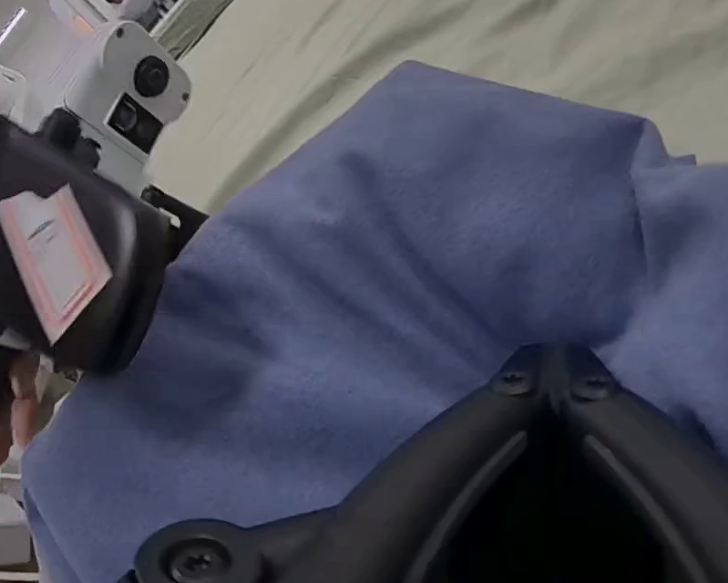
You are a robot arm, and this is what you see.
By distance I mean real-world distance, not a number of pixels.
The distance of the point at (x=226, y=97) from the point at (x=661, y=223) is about 19.8 in.
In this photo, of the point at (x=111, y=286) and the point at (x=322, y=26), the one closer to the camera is the point at (x=111, y=286).
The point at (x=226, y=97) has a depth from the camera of 20.3 in.
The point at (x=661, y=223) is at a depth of 3.7 in.
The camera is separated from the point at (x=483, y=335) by 4.8 in.
